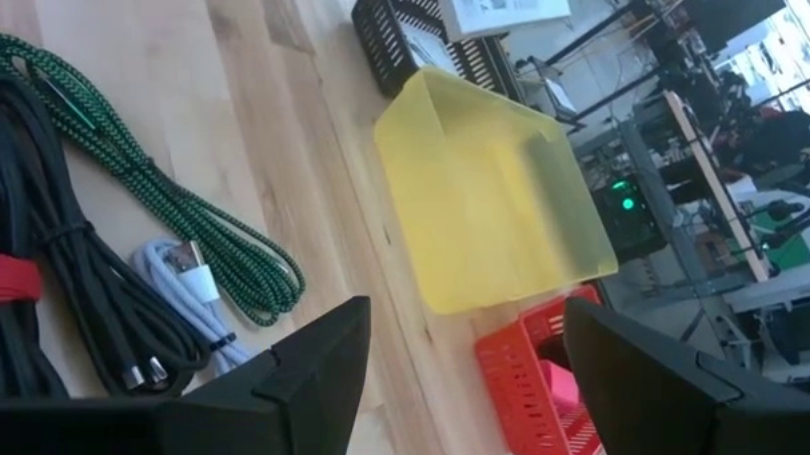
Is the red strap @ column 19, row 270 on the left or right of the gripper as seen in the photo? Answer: With respect to the fingers, the red strap @ column 19, row 270 is located on the left.
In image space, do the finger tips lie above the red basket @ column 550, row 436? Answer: Yes.
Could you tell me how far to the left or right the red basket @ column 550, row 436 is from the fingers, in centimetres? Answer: In the left-right direction, the red basket @ column 550, row 436 is displaced from the claw by 7.2 centimetres to the right.
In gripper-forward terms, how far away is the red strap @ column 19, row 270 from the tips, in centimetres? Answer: The forward offset of the red strap @ column 19, row 270 from the gripper's fingertips along the tool axis is 3.5 centimetres.
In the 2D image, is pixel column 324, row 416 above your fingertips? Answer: No.
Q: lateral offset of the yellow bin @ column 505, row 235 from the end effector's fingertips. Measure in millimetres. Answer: To line the gripper up with the yellow bin @ column 505, row 235, it needs to move 67 millimetres to the right.
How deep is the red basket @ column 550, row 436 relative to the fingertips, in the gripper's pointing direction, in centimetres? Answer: The fingertips would come level with the red basket @ column 550, row 436 after a forward move of 13.3 centimetres.
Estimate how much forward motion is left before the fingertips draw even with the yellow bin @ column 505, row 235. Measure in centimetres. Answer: Moving straight along its axis, the tool tip reaches the level of the yellow bin @ column 505, row 235 after 32.6 centimetres.
